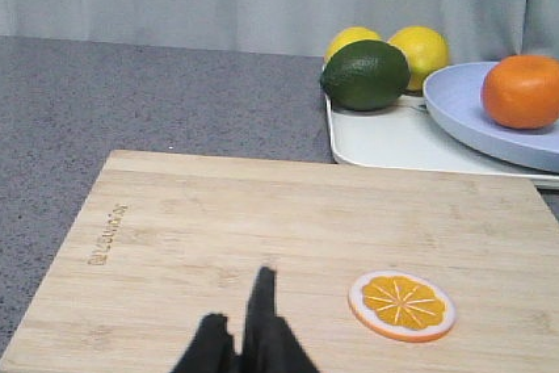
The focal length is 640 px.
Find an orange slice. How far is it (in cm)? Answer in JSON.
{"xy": [396, 304], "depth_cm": 35.9}
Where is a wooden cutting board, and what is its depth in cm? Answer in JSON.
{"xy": [172, 237], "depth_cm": 41.1}
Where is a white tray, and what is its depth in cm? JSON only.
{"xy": [399, 135], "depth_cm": 59.8}
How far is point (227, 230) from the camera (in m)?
0.42
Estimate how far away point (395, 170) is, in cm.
50.5
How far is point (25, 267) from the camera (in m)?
0.40
